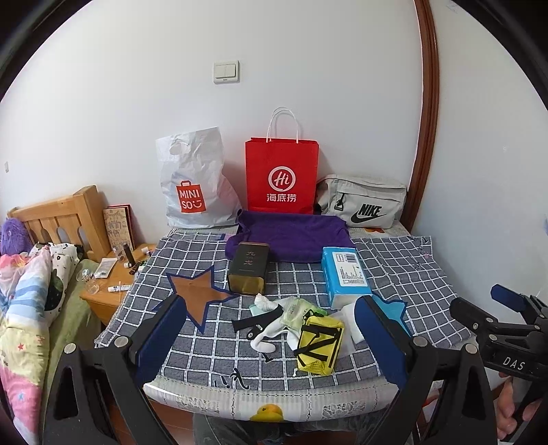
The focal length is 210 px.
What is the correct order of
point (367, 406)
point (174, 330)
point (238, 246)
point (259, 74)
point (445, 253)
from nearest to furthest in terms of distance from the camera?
point (174, 330) < point (367, 406) < point (238, 246) < point (259, 74) < point (445, 253)

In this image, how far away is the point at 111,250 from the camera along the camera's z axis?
0.840 metres

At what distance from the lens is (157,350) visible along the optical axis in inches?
2.79

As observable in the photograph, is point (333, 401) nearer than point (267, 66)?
Yes

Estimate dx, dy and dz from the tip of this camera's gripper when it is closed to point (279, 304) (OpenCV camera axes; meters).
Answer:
(0.017, 0.099, 0.276)

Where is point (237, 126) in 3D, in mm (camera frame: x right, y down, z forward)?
(-116, -393, 663)

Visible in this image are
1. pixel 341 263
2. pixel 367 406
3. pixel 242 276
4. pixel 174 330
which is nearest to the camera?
pixel 174 330

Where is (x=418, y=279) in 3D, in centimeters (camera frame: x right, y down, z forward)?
(43.3, 12.1, 49.8)

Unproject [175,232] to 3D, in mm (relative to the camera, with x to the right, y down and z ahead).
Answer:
(-318, -19, 654)

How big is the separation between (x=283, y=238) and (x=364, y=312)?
1.818 feet

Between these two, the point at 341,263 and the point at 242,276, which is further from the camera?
the point at 341,263

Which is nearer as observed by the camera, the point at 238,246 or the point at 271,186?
the point at 238,246

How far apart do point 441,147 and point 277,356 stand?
92.6cm

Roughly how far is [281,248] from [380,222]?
1.330ft

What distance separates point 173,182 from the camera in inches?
22.59

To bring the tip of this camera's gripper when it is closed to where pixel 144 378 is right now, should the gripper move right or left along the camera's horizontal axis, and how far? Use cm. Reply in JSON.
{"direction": "left", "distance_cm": 4.8}

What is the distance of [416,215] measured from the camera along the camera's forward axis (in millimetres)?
806

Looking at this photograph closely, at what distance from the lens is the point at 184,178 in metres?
0.556

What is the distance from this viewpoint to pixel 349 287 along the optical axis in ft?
1.353

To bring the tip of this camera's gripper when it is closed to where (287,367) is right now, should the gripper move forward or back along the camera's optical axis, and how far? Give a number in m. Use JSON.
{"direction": "forward", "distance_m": 0.192}

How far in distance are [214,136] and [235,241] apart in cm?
29.9

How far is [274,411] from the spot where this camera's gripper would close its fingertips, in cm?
27.2

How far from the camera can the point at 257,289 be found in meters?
0.452

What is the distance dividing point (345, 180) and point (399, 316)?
1.544 feet

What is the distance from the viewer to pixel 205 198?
592mm

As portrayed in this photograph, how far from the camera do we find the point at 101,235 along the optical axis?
766 mm

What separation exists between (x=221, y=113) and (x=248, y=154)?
21.0 centimetres
